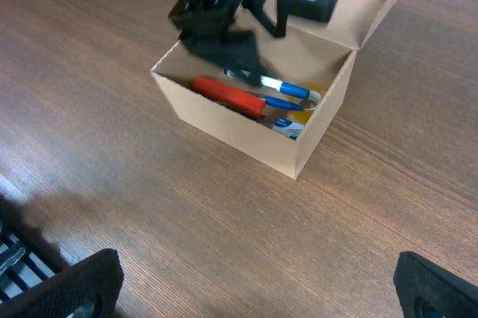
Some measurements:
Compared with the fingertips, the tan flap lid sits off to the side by 4.7 inches to the right.
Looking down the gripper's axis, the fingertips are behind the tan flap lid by 12.5 inches.
